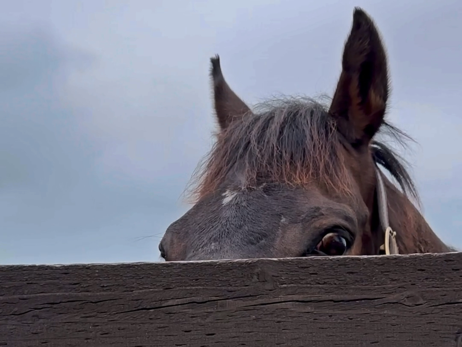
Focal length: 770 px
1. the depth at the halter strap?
44.4 in
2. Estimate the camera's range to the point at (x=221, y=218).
38.7 in
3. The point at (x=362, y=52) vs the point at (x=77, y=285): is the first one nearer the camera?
no
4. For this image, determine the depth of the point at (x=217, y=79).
55.5 in
